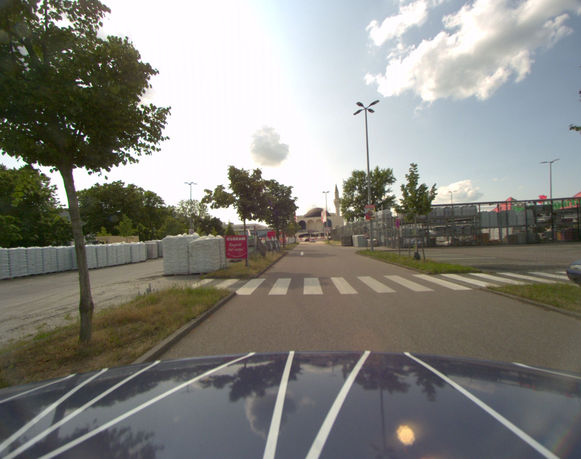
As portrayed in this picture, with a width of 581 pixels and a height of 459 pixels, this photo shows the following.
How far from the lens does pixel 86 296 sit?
7780 mm

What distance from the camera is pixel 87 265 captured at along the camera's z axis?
53.5 feet

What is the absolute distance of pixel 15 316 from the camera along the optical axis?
5883 mm

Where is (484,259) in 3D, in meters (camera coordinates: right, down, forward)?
(11.32, 1.78, 12.86)

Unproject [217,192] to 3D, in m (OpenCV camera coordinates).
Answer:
(-3.64, -1.82, 11.32)

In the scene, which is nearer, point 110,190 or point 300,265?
point 300,265

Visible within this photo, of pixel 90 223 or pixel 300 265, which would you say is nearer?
pixel 300 265

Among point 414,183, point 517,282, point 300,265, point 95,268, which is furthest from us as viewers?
point 95,268

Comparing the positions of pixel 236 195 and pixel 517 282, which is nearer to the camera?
pixel 517 282

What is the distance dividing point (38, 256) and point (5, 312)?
11.3 metres

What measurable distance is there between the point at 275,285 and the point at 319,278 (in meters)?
2.00

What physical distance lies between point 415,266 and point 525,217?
24.2 meters

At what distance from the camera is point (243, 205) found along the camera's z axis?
33.5 feet

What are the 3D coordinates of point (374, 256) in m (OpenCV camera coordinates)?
(5.92, 1.93, 15.63)

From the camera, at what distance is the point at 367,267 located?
11.5m

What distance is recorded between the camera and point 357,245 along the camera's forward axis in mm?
30990

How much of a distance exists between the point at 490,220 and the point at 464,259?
16188 mm

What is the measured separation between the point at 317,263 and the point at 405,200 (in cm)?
612

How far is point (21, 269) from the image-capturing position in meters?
13.5

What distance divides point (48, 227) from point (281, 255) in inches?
2386

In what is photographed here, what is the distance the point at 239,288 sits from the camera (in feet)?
25.3

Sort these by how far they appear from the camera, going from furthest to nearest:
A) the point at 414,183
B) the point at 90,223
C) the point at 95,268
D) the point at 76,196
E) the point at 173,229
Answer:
1. the point at 76,196
2. the point at 90,223
3. the point at 173,229
4. the point at 95,268
5. the point at 414,183

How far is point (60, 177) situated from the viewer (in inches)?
116
